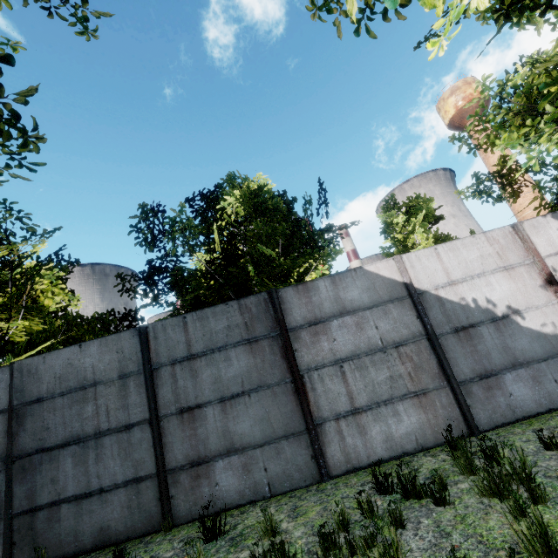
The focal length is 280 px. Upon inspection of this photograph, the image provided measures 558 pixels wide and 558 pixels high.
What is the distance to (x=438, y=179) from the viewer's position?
3132 inches

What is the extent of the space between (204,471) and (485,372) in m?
5.73

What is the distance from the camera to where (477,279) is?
609 cm

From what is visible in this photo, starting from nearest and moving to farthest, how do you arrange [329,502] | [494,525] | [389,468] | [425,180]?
[494,525], [329,502], [389,468], [425,180]

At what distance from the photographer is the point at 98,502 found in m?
5.13

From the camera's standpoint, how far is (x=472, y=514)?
3.09m

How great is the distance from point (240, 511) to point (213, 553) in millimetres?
1114

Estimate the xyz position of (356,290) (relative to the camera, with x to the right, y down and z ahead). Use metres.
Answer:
(1.70, 0.26, 6.14)

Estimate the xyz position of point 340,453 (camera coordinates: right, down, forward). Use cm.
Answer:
(114, 325, 519)

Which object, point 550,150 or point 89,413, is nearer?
point 550,150

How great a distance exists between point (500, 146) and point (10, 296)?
39.4ft

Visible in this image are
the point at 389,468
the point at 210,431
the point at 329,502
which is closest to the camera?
the point at 329,502

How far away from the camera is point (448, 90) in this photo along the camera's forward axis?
5219cm

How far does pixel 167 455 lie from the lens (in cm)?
529

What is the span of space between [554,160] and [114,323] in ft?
45.9

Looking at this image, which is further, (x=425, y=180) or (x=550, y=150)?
(x=425, y=180)

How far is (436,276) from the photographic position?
243 inches

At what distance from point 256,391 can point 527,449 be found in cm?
437

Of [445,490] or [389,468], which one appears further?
[389,468]

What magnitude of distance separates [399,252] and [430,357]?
9510mm

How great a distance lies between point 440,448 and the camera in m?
5.05

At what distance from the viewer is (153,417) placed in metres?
5.44

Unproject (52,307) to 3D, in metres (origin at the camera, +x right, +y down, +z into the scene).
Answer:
(-9.08, 1.14, 11.20)
